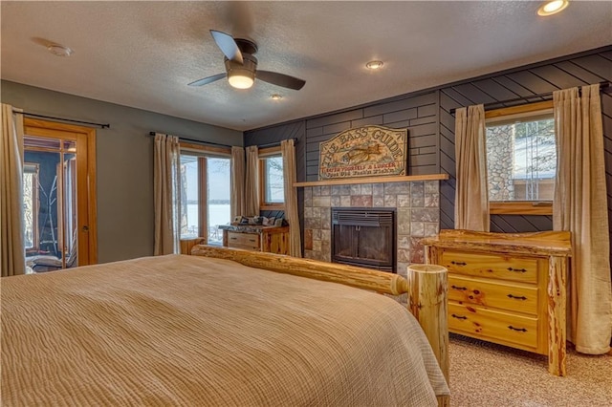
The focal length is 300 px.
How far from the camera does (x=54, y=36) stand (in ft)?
7.11

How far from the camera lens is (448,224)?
3.18m

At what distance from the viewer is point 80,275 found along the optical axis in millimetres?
1781

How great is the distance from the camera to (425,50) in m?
2.44

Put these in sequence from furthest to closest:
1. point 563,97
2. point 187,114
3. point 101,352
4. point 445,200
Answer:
point 187,114 → point 445,200 → point 563,97 → point 101,352

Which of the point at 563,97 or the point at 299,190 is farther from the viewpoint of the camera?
the point at 299,190

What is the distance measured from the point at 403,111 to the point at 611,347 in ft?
9.21

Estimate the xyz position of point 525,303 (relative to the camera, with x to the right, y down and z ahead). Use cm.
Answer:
(163, 74, 224)

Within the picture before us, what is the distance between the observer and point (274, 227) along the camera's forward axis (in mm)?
4305

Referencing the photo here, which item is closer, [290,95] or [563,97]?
[563,97]

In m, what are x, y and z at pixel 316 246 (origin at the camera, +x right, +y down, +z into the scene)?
(0.16, 0.62, 4.27)

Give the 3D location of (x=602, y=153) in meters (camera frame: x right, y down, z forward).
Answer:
(2.33, -0.39, 2.36)

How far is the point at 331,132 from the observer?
4184mm

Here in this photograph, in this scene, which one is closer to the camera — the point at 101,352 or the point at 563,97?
the point at 101,352

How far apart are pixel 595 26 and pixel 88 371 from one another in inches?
133

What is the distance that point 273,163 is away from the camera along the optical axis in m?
5.05

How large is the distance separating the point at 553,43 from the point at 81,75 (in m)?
4.11

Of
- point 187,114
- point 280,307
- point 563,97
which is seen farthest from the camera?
point 187,114

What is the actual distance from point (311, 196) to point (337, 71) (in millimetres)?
1906

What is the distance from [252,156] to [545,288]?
413 centimetres

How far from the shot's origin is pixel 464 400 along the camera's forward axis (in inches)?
72.6

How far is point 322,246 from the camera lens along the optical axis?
4.21m

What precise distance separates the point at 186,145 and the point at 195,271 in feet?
10.3
